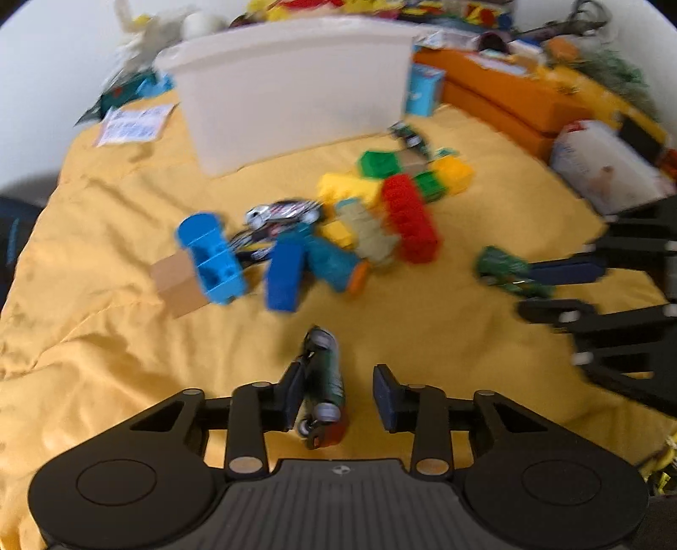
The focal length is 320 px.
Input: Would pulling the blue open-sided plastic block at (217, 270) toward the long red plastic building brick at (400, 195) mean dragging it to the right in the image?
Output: Yes
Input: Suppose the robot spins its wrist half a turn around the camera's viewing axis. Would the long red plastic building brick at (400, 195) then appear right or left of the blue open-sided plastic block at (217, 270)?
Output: Left
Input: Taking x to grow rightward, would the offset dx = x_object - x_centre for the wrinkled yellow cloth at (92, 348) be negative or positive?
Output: Negative
